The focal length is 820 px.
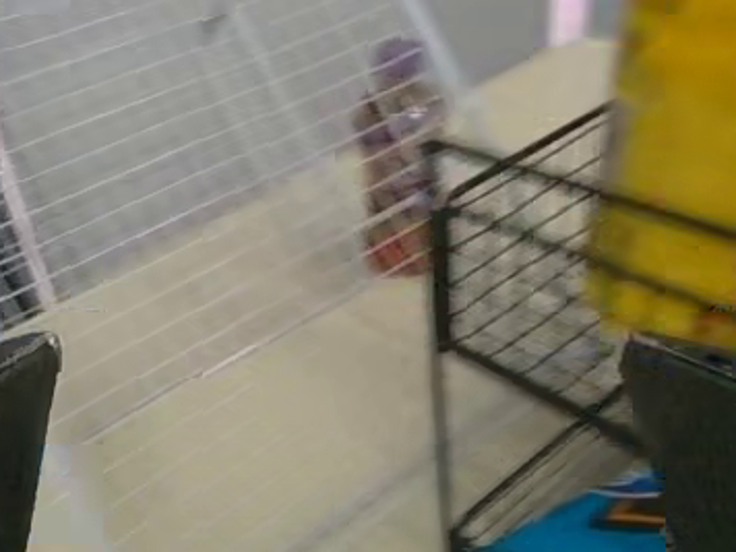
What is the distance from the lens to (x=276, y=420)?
0.464 metres

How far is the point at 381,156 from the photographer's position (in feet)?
1.670

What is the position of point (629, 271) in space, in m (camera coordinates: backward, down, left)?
(-0.241, -0.001, -0.074)

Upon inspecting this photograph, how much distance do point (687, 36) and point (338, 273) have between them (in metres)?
0.383

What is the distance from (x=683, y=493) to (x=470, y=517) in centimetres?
25.4

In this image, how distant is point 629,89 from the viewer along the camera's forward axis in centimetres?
23.7

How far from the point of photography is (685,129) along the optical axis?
0.227 m

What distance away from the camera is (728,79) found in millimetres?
214

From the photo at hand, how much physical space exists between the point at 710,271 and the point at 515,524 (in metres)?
0.152

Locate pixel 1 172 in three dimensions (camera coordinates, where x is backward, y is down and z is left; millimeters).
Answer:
(-571, -76, 270)

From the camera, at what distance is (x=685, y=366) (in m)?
0.091

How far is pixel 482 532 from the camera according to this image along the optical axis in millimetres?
384

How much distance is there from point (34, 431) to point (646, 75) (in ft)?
0.637

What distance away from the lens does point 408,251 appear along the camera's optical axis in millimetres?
572

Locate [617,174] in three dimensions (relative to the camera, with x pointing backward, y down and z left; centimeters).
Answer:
(-25.3, -3.0, -7.4)

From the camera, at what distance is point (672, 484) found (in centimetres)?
9.2
